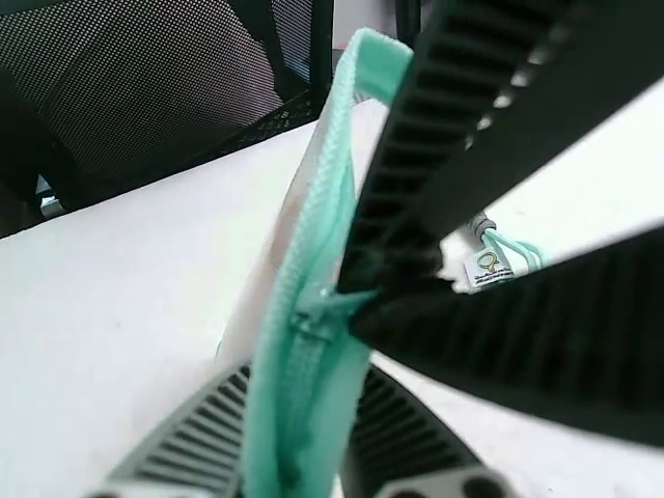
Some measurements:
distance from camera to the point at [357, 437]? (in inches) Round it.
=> 4
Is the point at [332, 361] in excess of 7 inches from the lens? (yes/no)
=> no
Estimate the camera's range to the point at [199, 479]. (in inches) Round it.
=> 3
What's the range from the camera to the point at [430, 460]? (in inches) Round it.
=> 3
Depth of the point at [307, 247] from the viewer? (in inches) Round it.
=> 4
